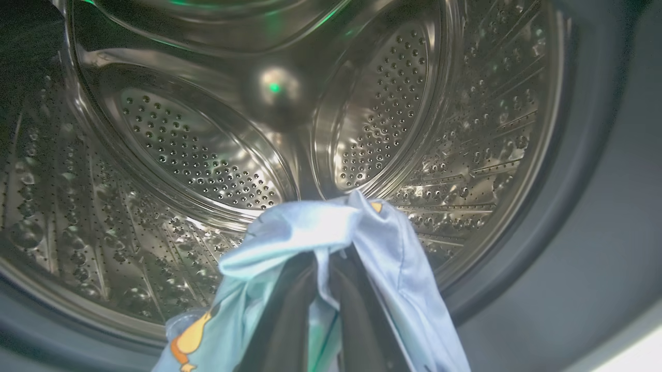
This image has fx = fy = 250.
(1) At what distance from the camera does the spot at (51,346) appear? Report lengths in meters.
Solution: 0.122m.
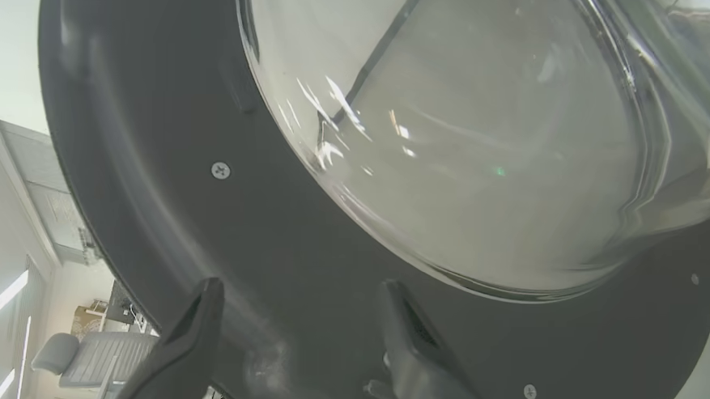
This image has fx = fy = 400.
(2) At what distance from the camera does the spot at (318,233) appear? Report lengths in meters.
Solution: 0.143m.
